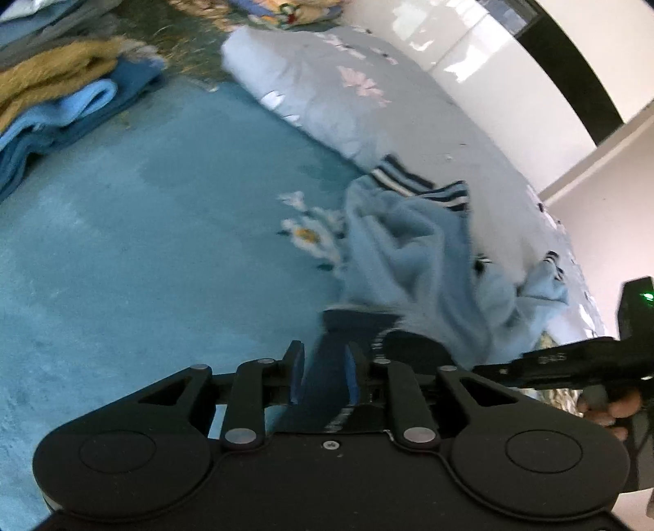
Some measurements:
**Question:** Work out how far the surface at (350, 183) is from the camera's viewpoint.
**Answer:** 39.3 centimeters

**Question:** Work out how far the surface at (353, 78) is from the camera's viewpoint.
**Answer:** 49.3 centimeters

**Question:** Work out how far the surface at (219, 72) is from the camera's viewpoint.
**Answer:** 38.1 centimeters

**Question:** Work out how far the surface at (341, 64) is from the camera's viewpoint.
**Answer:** 50.0 centimeters

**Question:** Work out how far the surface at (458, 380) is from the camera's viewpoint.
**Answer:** 8.3 centimeters

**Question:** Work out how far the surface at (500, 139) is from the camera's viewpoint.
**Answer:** 144.0 centimeters

